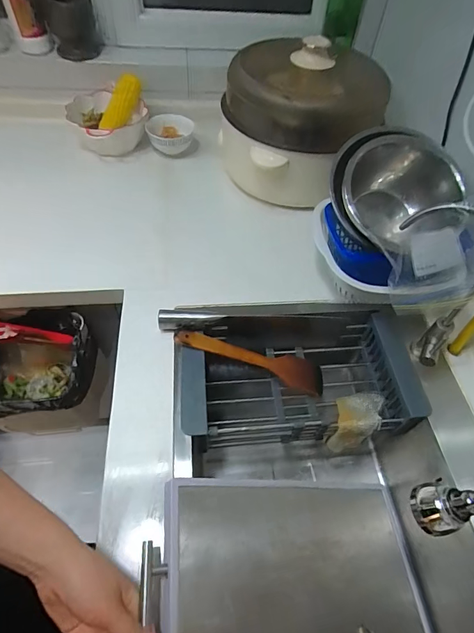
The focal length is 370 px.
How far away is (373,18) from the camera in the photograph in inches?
35.78

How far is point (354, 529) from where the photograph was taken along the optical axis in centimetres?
55.1

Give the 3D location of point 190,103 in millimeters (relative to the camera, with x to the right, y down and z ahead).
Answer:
(-120, -554, 942)

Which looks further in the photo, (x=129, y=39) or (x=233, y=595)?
(x=129, y=39)

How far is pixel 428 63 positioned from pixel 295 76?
446mm

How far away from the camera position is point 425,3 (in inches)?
33.00

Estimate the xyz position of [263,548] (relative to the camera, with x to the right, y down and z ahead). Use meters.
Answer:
(0.033, 0.290, 0.462)

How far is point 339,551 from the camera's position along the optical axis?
517 mm

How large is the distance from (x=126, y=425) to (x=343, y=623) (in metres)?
0.378

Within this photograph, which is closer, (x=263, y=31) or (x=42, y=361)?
(x=42, y=361)

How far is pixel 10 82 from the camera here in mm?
837

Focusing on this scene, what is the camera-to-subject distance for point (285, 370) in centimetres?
63.4

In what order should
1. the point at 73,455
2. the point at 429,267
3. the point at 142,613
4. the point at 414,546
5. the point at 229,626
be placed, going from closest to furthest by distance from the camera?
the point at 142,613, the point at 229,626, the point at 429,267, the point at 414,546, the point at 73,455

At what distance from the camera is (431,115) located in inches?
37.72

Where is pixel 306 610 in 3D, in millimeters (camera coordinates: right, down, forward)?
(85, 360, 452)

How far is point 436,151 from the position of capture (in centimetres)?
54.0

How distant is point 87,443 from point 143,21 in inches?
47.85

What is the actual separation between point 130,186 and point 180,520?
28.57 inches

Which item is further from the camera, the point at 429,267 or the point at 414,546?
the point at 414,546

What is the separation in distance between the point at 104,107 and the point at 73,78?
11.1 centimetres

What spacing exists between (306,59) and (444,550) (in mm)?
889

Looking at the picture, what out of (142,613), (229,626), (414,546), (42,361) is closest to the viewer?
(142,613)

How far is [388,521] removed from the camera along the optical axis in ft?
2.005
